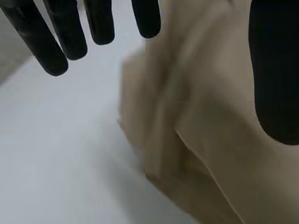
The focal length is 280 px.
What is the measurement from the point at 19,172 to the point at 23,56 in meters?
0.314

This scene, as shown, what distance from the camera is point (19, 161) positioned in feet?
1.426

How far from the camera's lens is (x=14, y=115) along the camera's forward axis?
0.513 m

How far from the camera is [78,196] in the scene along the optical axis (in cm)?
35.4

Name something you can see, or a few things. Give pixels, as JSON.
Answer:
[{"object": "tan cloth", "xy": [251, 174]}]

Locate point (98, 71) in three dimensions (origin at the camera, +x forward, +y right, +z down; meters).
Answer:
(0.497, -0.091, -0.074)

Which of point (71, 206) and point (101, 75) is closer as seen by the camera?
point (71, 206)

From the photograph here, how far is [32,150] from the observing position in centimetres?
43.8

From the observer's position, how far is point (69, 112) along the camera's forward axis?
18.04 inches

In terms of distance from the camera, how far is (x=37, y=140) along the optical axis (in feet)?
1.471

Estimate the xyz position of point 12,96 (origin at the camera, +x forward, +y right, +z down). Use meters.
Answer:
(0.555, -0.278, -0.032)

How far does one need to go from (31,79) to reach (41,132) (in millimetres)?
156

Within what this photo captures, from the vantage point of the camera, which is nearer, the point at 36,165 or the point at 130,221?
the point at 130,221

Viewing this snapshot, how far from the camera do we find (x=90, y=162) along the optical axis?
379mm

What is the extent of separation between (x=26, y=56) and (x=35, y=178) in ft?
1.122

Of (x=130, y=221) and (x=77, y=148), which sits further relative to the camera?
(x=77, y=148)

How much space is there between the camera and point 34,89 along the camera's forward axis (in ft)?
1.768
